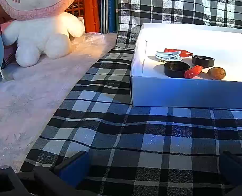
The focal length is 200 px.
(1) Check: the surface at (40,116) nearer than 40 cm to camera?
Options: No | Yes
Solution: Yes
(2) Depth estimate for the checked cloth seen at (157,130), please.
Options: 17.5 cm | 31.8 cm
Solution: 17.5 cm
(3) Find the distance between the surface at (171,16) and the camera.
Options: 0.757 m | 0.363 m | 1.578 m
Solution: 0.363 m
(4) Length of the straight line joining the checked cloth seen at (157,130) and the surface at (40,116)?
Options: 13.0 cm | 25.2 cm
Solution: 13.0 cm
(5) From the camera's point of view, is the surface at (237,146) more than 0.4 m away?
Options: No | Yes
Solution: No
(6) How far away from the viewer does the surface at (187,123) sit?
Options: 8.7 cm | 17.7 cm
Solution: 17.7 cm
